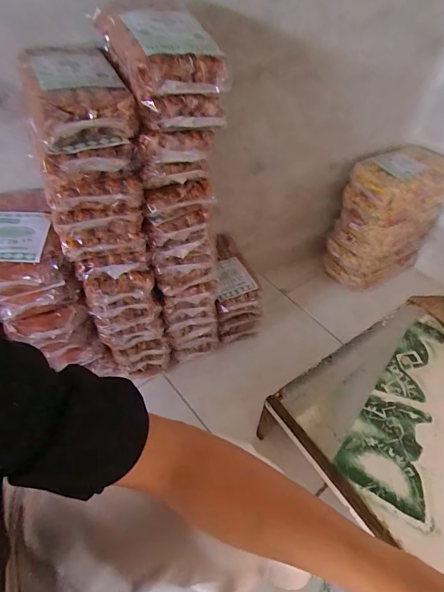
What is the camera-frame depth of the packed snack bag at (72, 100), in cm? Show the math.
Opposite edges: (26, 99), (134, 100)
True size across the line of sight: about 13.9 cm
Size in the image = sqrt((134 - 26)^2 + (100 - 99)^2) = 108 px
Focal length: about 390 px
Depth = focal length * true size / size in the image = 390 * 13.9 / 108 = 50.2 cm
